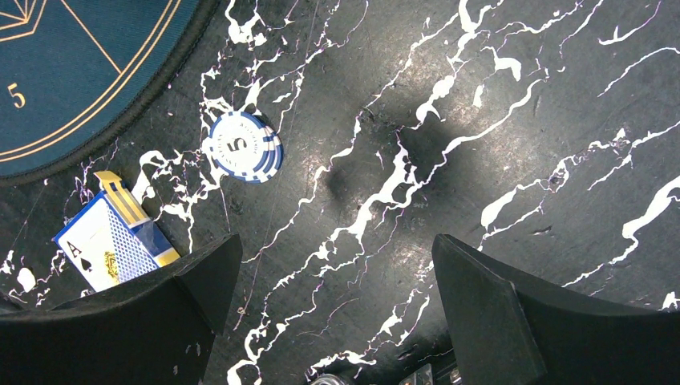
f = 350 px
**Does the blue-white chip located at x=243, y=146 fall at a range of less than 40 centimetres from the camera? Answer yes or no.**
yes

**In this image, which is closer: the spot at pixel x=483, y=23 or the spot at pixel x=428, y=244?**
I'd say the spot at pixel x=483, y=23.

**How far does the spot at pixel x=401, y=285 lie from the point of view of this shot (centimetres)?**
Around 22.4 centimetres.

